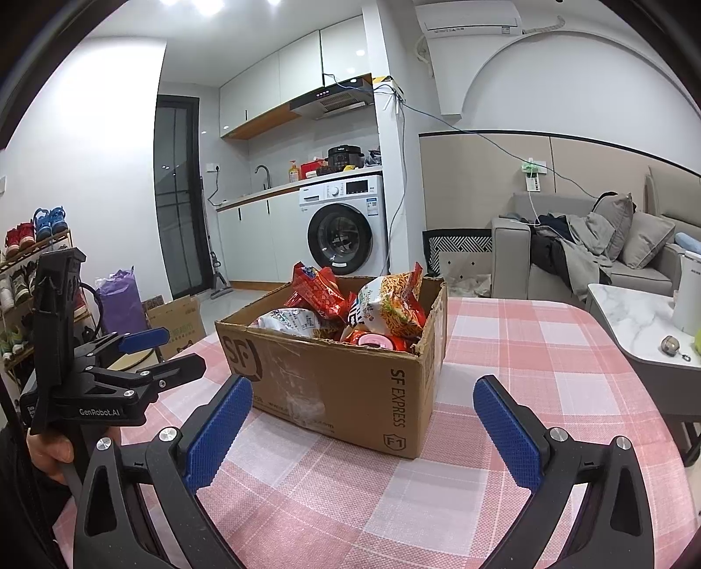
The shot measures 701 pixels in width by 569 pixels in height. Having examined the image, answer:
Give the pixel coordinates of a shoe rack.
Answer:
(24,258)

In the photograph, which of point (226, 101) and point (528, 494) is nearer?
point (528, 494)

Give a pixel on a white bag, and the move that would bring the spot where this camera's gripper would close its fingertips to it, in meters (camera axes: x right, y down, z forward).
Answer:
[288, 319], offset (-0.070, -0.022, 0.115)

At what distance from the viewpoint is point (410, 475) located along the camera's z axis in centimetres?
17.6

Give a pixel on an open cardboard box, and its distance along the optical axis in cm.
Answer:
(332,381), 18.7 cm

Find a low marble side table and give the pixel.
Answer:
(635, 324)

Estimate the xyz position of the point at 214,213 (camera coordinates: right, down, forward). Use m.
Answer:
(-1.577, -0.950, 2.433)

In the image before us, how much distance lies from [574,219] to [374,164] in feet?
4.436

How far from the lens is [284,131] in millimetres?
2365

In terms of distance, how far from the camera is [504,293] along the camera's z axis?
1270 mm

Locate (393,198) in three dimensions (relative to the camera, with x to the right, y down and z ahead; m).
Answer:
(0.187, -0.658, 1.598)

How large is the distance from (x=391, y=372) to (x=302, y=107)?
2.509 metres

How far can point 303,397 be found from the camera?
212 millimetres

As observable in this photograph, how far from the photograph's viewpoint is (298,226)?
2037 mm

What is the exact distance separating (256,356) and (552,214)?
196.7 centimetres

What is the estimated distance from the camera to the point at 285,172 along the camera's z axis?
2.508 m

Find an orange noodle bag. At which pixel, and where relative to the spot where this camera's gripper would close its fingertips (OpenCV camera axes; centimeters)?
(389, 301), offset (2.1, -3.8, 10.0)

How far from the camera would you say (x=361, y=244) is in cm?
172.1

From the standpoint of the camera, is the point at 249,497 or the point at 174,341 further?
the point at 174,341

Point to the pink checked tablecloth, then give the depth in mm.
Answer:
(503, 350), 324 mm

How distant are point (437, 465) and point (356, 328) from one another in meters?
0.137

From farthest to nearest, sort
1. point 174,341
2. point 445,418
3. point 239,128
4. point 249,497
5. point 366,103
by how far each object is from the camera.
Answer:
1. point 239,128
2. point 366,103
3. point 174,341
4. point 445,418
5. point 249,497

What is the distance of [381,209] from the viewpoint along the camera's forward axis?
1.643m
